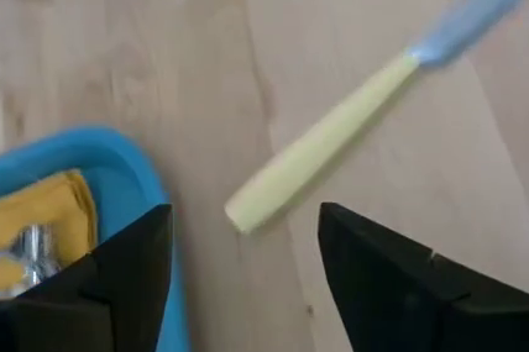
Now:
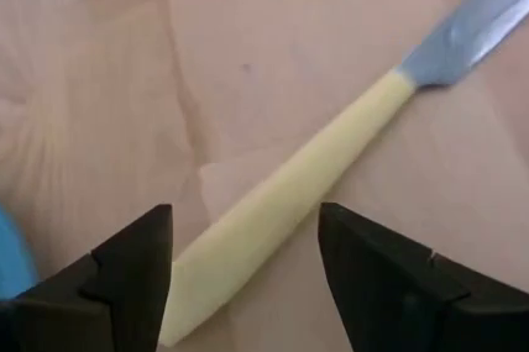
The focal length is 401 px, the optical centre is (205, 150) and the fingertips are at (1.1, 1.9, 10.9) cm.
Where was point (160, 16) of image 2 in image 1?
[240, 16]
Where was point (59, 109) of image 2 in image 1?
[171, 86]
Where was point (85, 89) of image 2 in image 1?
[189, 72]
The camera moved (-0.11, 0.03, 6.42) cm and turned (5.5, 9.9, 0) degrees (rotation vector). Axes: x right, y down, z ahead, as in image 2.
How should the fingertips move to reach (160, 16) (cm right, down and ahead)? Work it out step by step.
Same point in image 1: (240, 16)
Lens distortion: small
With the camera's turn undone = (240, 16) rotated by (-5.5, -9.9, 0) degrees = (170, 58)
Disparity in y = 58 - 16 = 42 px
Pixels from centre = 58 - 150 = -92 px
Depth = (focal length * move down - pixels from centre * move ahead) / disparity = (401 * 0.03 - (-92) * 6.42) / 42 = (12.03 - (-590.64)) / 42 = 602.67 / 42 = 14.3 cm
Right of the camera = (x - centre x) * depth / focal length = (160 - 205) * 14.3 / 401 = -1.6 cm
Down from the camera = (y - centre y) * depth / focal length = (16 - 150) * 14.3 / 401 = -4.8 cm
From the fingertips = (right, down, depth) - fingertips = (-1.6, -4.8, 14.3) - (1.1, 1.9, 10.9) = (-2.7, -6.7, 3.4) cm
Would the fingertips close on that exact spot? no
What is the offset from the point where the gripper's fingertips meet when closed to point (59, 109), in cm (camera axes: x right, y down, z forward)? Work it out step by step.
Same point in image 1: (171, 86)
Lens distortion: small
With the camera's turn undone = (171, 86) rotated by (-5.5, -9.9, 0) degrees = (100, 124)
Disparity in x = 100 - 59 = 41 px
Pixels from centre = 100 - 205 = -105 px
Depth = (focal length * move right - pixels from centre * move ahead) / disparity = (401 * (-0.11) - (-105) * 6.42) / 41 = (-44.11 - (-674.1)) / 41 = 629.99 / 41 = 15.4 cm
Right of the camera = (x - centre x) * depth / focal length = (59 - 205) * 15.4 / 401 = -5.6 cm
Down from the camera = (y - centre y) * depth / focal length = (109 - 150) * 15.4 / 401 = -1.6 cm
From the fingertips = (right, down, depth) - fingertips = (-5.6, -1.6, 15.4) - (1.1, 1.9, 10.9) = (-6.7, -3.5, 4.5) cm
Would the fingertips close on that exact spot? no
